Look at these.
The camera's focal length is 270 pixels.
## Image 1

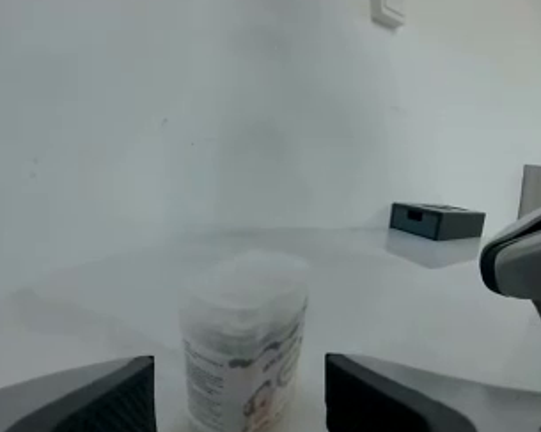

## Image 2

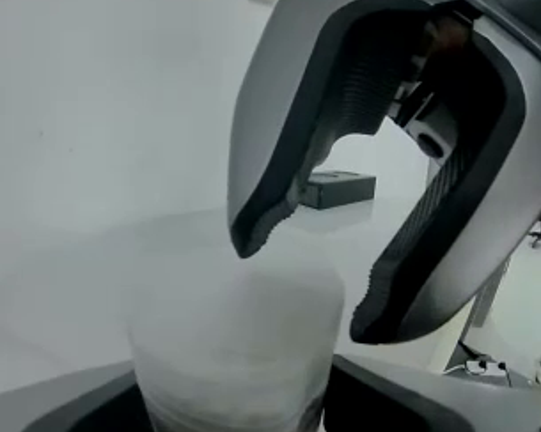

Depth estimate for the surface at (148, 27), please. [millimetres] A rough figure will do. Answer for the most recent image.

475

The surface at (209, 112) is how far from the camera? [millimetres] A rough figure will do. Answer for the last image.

605

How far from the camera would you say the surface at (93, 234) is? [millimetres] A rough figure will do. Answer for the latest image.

501

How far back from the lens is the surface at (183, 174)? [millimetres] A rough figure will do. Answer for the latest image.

604

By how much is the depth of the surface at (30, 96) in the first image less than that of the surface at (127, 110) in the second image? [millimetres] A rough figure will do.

137

